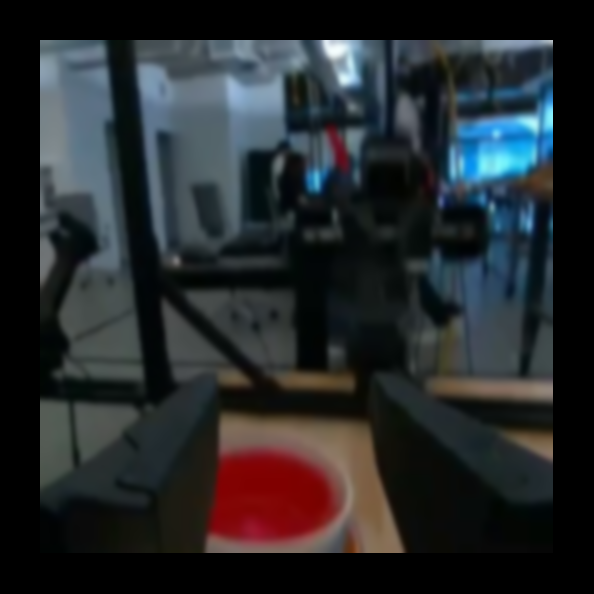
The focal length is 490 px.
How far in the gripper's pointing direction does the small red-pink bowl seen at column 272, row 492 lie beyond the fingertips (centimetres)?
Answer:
23.8 centimeters
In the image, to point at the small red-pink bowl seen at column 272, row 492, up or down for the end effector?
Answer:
down
